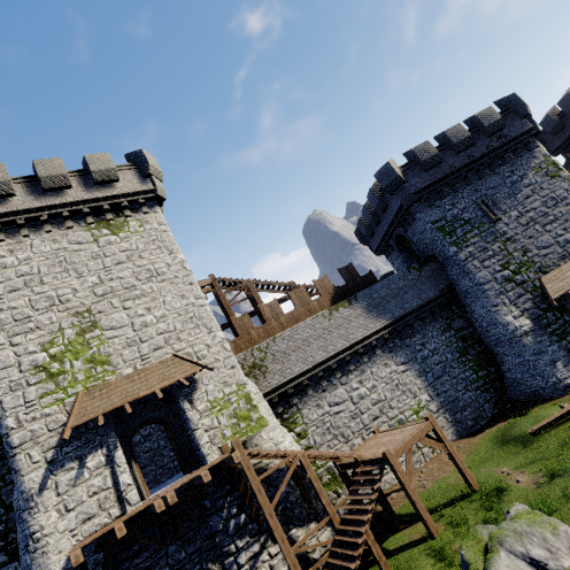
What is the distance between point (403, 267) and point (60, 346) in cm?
2605

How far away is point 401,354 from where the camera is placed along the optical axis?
2343cm

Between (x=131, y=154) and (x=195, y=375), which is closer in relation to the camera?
(x=195, y=375)

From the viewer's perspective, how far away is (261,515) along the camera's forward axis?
15.6m

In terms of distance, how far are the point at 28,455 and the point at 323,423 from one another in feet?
46.0

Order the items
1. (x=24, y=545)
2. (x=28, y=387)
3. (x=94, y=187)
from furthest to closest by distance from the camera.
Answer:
(x=94, y=187) > (x=28, y=387) > (x=24, y=545)

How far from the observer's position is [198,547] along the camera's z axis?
14554mm

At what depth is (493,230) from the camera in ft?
80.5

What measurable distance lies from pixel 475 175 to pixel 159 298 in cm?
2212

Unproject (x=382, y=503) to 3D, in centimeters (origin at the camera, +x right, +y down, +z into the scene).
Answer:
(404, 923, 1613)

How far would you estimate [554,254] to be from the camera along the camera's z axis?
24.0 metres

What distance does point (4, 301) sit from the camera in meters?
15.3

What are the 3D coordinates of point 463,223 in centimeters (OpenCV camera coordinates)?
(1158, -404, 2473)

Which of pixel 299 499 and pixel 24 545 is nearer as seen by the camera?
pixel 24 545

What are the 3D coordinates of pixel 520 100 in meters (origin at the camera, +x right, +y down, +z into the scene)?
(15.98, -12.64, 25.87)

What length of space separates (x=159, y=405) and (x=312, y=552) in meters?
8.79

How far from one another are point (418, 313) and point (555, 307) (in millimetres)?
7231

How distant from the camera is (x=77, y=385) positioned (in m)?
15.0

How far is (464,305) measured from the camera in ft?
82.0

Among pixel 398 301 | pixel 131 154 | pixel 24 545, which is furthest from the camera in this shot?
pixel 398 301

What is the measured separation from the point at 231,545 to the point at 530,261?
22867mm

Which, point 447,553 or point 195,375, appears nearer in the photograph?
point 447,553

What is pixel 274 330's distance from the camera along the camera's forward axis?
2254cm
